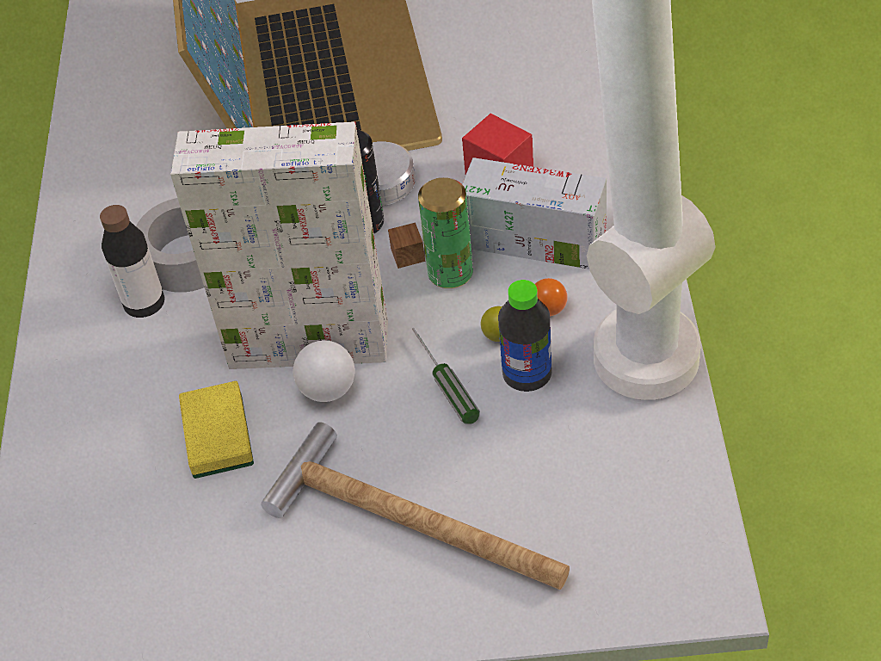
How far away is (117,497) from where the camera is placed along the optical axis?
5.159ft

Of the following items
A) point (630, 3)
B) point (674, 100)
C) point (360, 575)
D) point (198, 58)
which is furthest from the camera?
point (198, 58)

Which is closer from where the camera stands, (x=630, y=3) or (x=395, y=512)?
(x=630, y=3)

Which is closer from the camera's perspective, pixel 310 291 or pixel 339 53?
pixel 310 291

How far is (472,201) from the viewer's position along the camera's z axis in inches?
66.83

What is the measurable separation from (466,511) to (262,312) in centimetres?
30.6

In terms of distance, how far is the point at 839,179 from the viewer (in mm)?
2683

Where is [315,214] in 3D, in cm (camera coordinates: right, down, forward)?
(-12.4, -11.5, 148.2)

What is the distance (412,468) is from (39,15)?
6.510 feet

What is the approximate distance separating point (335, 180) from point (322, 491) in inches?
12.90

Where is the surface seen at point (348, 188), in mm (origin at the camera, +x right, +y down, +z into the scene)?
(-90, -139, 1453)

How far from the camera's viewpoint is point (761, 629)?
141.6 centimetres

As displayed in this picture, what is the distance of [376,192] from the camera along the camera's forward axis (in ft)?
5.729

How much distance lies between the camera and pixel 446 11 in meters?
2.052

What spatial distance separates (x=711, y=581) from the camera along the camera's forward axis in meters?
1.454

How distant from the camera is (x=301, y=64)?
1983mm

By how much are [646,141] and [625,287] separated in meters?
0.180

